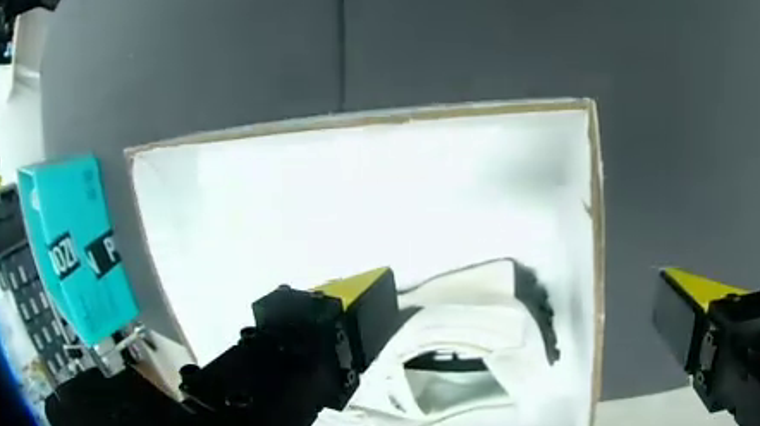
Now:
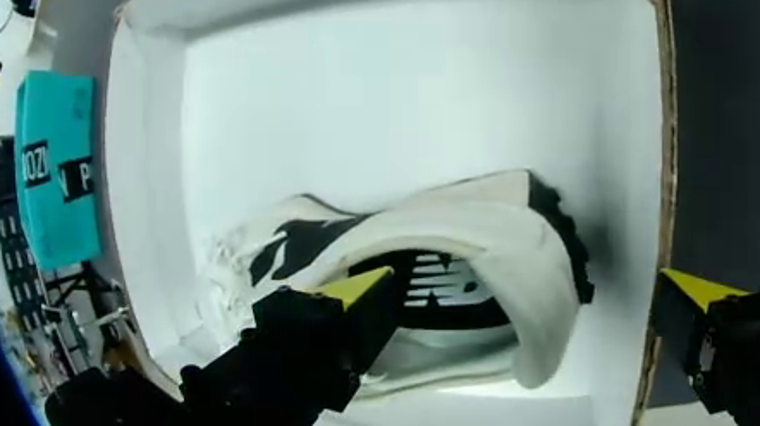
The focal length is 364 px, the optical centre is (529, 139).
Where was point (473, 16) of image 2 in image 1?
[457, 143]
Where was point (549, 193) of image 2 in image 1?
[529, 275]
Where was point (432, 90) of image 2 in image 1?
[432, 204]
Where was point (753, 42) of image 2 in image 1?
[701, 136]
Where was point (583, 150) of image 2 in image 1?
[553, 243]
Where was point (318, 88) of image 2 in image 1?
[336, 201]
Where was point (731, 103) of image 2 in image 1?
[675, 193]
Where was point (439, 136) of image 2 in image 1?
[442, 238]
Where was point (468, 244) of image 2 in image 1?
[481, 348]
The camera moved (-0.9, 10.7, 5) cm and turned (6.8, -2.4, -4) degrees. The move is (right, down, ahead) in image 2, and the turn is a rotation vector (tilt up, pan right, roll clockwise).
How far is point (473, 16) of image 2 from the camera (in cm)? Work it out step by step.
Match in image 1: (457, 143)
Lens distortion: small
With the camera's turn undone = (457, 143) rotated by (-6.8, 2.4, 4) degrees = (471, 182)
Disparity in y = 182 - 16 = 166 px
Pixels from centre = 182 - 139 = 43 px
Depth = (focal length · move down - pixels from centre · move ahead) / disparity = (364 · 10.7 - 43 · 5) / 166 = (3894.8 - 215) / 166 = 3679.8 / 166 = 22.2 cm
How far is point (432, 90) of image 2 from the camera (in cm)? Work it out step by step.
Match in image 1: (432, 204)
Lens distortion: small
With the camera's turn undone = (432, 204) rotated by (-6.8, 2.4, 4) degrees = (440, 242)
Disparity in y = 242 - 90 = 152 px
Pixels from centre = 242 - 139 = 103 px
Depth = (focal length · move down - pixels from centre · move ahead) / disparity = (364 · 10.7 - 103 · 5) / 152 = (3894.8 - 515) / 152 = 3379.8 / 152 = 22.2 cm
